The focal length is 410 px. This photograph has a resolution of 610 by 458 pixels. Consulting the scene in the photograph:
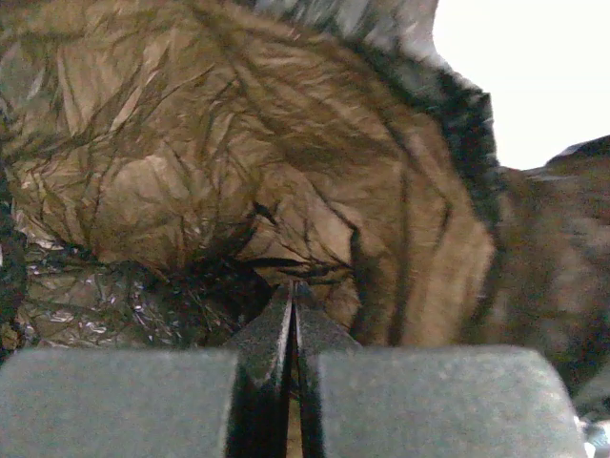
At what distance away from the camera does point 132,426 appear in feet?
0.098

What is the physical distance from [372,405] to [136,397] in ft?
0.060

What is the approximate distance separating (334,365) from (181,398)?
0.043 feet

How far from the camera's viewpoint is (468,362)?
0.111ft

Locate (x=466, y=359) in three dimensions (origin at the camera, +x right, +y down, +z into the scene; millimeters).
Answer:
(13, 11, 34)

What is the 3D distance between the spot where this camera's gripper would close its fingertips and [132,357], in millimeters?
116

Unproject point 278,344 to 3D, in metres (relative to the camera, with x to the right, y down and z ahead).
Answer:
(-0.006, 0.025, 0.088)

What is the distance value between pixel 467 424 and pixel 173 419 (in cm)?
2.2

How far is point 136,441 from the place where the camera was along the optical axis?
0.096 ft

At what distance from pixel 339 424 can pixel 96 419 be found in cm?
1.9

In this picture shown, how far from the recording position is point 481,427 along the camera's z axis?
30 millimetres

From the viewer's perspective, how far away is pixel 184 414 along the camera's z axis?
0.100ft

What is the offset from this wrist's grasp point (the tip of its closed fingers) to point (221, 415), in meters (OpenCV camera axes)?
(-0.003, -0.005, -0.115)

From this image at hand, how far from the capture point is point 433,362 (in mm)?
34

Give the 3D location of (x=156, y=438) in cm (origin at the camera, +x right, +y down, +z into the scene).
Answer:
(-1.1, 1.5, 2.9)

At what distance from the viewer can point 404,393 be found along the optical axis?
0.032m

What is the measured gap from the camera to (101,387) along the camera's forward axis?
32 millimetres

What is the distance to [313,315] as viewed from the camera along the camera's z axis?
10.9cm
